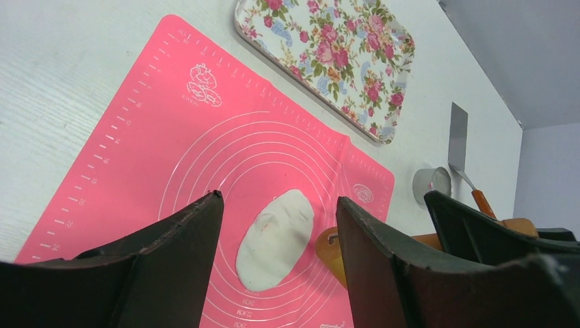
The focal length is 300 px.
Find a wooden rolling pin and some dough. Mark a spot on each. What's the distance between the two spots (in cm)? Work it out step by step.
Wooden rolling pin: at (327, 246), depth: about 34.7 cm
Dough: at (276, 238), depth: about 34.5 cm
Gap across the image: about 6.0 cm
Depth gap = 34.7 - 34.5 = 0.2 cm
Distance = sqrt(gap across the image^2 + depth gap^2) = sqrt(6.0^2 + 0.2^2) = 6.0 cm
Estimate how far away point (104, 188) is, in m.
0.252
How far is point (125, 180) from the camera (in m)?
0.262
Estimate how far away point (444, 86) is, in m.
0.603
